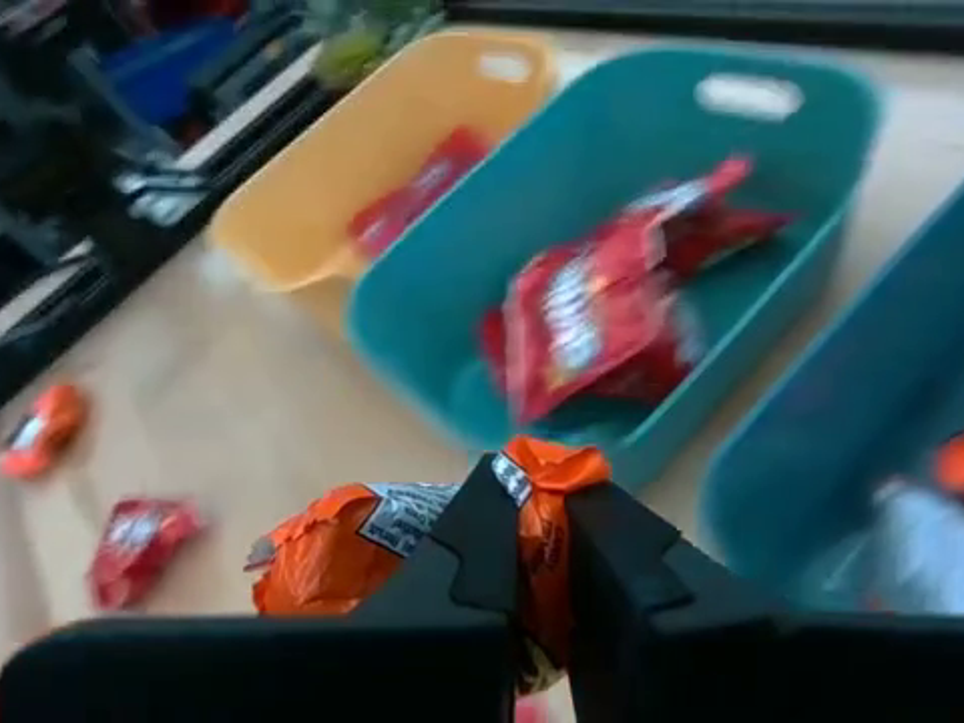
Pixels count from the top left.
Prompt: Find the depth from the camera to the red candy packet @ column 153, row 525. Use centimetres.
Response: ~34.2cm

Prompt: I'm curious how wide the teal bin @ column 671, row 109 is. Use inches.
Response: ~8.5in

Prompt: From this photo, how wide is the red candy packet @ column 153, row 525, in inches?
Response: ~2.5in

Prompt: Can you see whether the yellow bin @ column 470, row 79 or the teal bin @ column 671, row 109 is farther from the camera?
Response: the yellow bin

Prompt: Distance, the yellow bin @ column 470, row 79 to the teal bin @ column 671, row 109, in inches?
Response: ~6.2in

